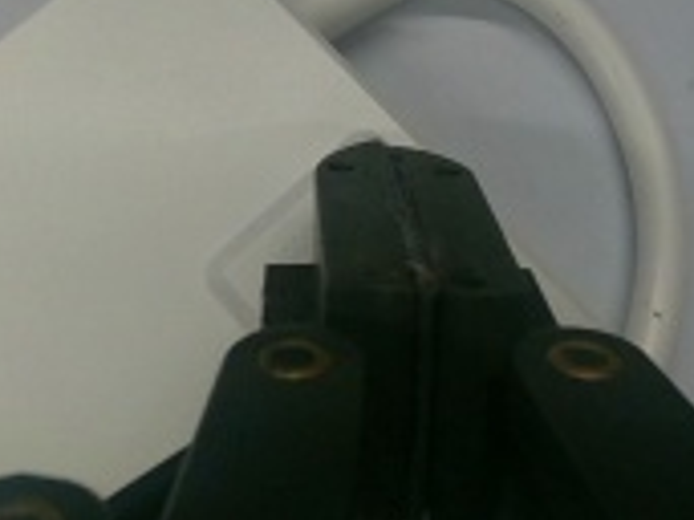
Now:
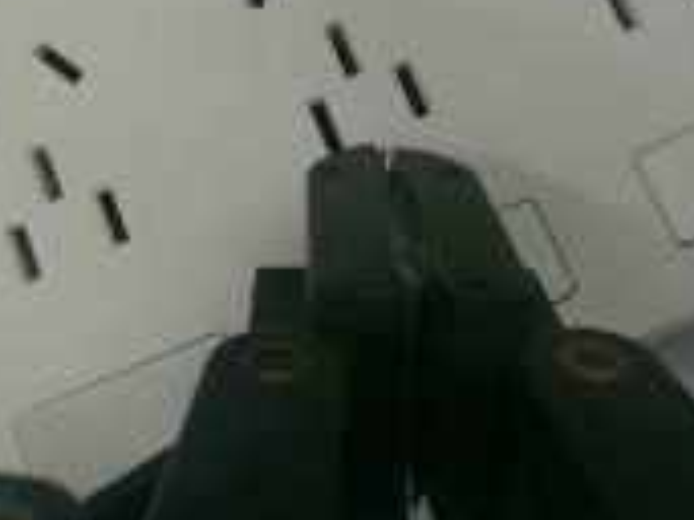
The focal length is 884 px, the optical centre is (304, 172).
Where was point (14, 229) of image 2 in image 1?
out of view
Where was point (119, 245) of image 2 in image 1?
out of view
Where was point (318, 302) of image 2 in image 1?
on the gripper
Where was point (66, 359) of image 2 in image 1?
out of view
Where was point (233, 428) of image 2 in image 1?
on the gripper
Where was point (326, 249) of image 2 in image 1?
on the gripper
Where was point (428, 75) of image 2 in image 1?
out of view
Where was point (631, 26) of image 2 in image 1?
out of view
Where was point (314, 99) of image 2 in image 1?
out of view
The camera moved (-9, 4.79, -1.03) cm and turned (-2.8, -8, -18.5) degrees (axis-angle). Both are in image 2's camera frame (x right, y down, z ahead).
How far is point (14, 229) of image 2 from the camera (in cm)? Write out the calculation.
Match in image 1: out of view, so can't triangulate
Depth by eye ~ 12.0 cm
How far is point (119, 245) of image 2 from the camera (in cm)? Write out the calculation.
Match in image 1: out of view, so can't triangulate
Depth by eye ~ 11.8 cm
